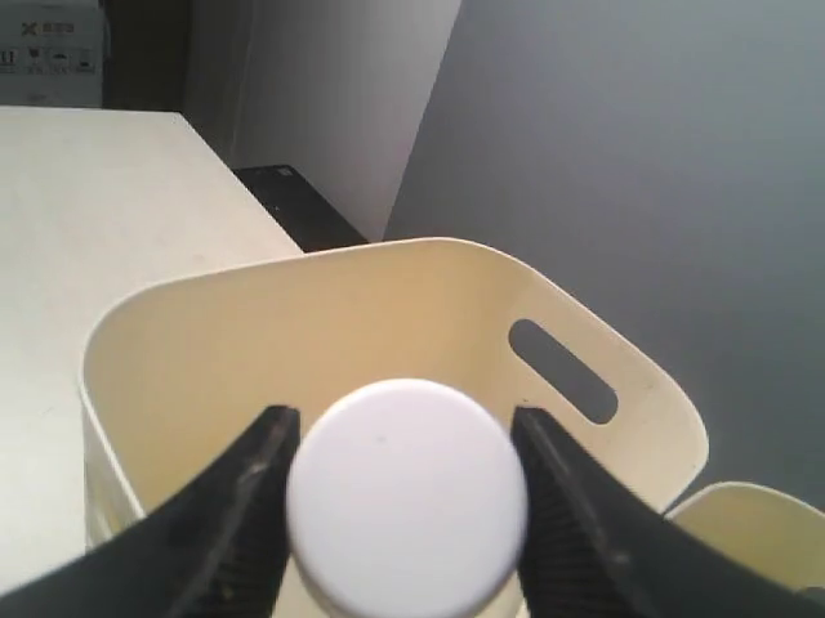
* **the white cap located at (x=407, y=489) from gripper fingertips:** 1.4 inches
